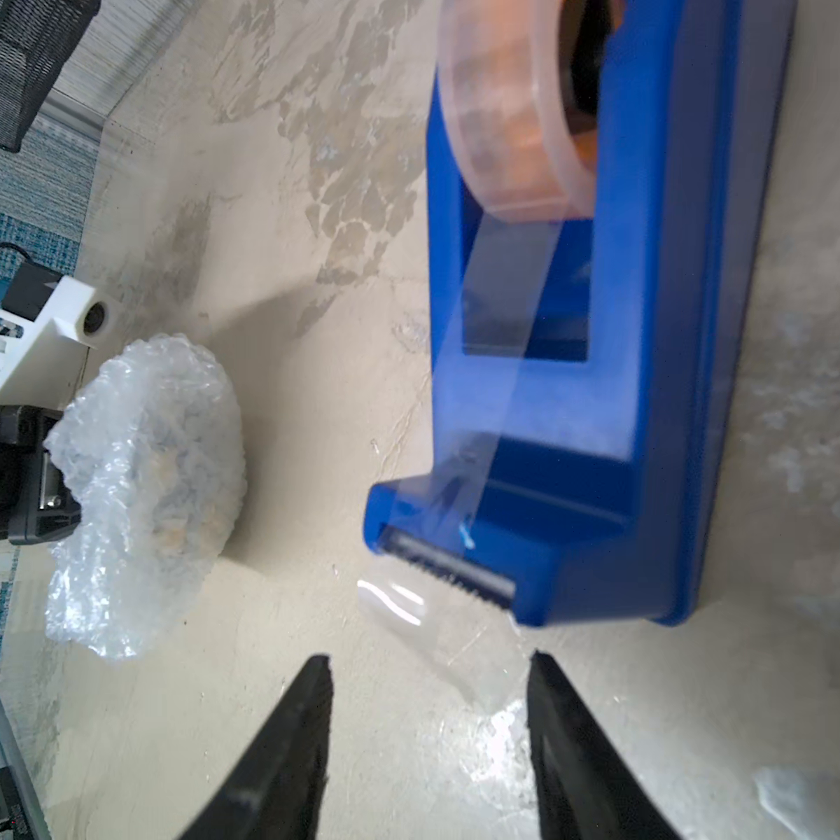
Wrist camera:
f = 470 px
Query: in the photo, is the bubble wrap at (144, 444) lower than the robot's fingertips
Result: no
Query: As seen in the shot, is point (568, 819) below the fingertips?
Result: yes
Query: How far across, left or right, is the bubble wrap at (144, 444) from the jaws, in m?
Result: 0.107 metres left
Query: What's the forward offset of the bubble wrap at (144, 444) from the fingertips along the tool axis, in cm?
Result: 8.9 centimetres
